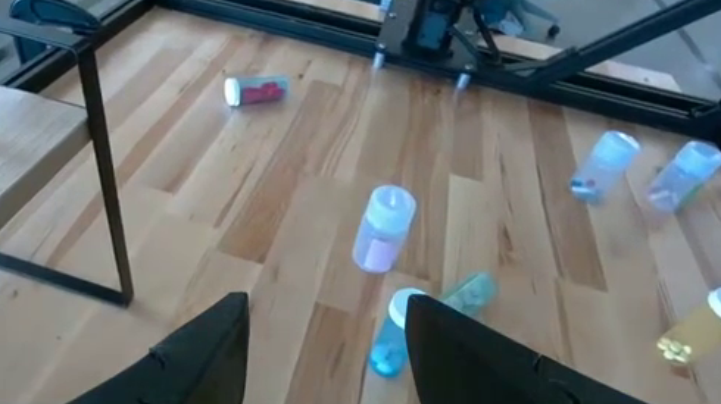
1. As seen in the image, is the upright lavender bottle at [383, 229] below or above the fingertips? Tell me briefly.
The upright lavender bottle at [383, 229] appears above the fingertips in the image.
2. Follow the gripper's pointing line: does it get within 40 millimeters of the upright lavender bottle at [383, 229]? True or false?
False
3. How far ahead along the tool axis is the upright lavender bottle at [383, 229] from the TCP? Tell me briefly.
Estimated 214 millimeters.
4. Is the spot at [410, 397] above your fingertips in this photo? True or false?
False.
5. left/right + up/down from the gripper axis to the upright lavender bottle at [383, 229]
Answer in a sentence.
It's 51 millimeters to the right and 54 millimeters down in the gripper's frame.
